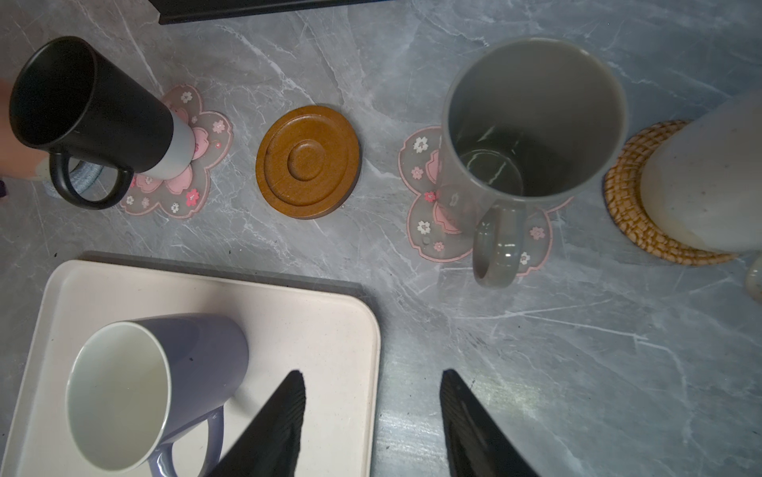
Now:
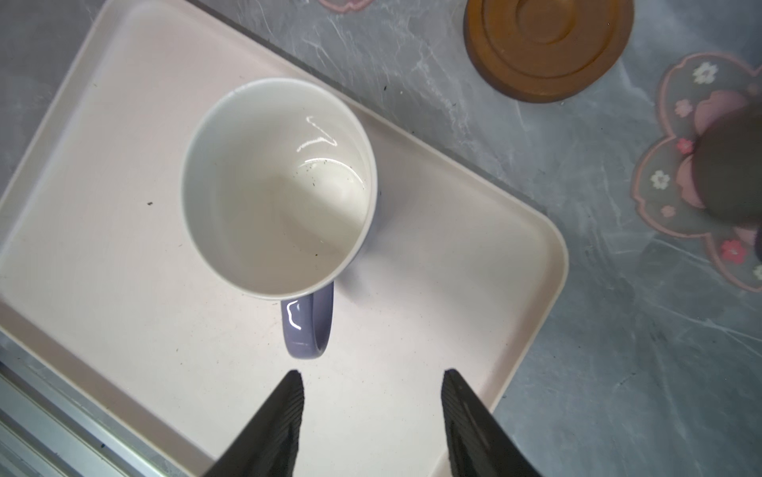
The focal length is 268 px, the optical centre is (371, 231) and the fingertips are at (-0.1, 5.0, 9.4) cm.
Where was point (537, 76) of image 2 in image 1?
[314, 201]
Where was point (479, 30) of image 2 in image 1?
[268, 192]
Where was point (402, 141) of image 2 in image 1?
[245, 286]
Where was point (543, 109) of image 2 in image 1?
[332, 216]
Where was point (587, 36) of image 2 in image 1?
[335, 161]
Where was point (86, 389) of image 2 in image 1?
out of view
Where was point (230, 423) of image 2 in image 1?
out of view
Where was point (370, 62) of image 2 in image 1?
[215, 239]
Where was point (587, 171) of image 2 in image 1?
[376, 244]
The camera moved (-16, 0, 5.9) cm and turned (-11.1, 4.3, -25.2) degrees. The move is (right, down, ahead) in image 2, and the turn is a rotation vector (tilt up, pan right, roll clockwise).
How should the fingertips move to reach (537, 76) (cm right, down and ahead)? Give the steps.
Same point in image 1: (314, 201)
Lens distortion: small
Corrected for the turn = (314, 201) rotated by (11.1, -4.3, 25.2) degrees = (321, 119)
Parallax in x = 321 - 537 = -216 px
Pixels from centre = 321 - 371 = -50 px
Depth = (focal length * move right - pixels from centre * move ahead) / parallax = (268 * (-16) - (-50) * 5.9) / (-216) = (-4288 - (-295)) / (-216) = -3993 / (-216) = 18.5 cm
Right of the camera: about 11.5 cm
Down from the camera: about -10.0 cm
Offset = (right, down, depth) - fingertips = (11.5, -10.0, 18.5) - (-0.1, 5.0, 9.4) = (11.6, -15.0, 9.1) cm
Would closing now pinch that exact spot? no
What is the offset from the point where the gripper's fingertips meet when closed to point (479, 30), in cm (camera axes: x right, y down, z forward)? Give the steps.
Same point in image 1: (268, 192)
Lens distortion: small
Corrected for the turn = (268, 192) rotated by (11.1, -4.3, 25.2) degrees = (278, 86)
Parallax in x = 278 - 479 = -201 px
Pixels from centre = 278 - 371 = -93 px
Depth = (focal length * move right - pixels from centre * move ahead) / parallax = (268 * (-16) - (-93) * 5.9) / (-201) = (-4288 - (-548.7)) / (-201) = -3739.3 / (-201) = 18.6 cm
Right of the camera: about 7.5 cm
Down from the camera: about -13.1 cm
Offset = (right, down, depth) - fingertips = (7.5, -13.1, 18.6) - (-0.1, 5.0, 9.4) = (7.6, -18.1, 9.2) cm
Would closing now pinch that exact spot? no
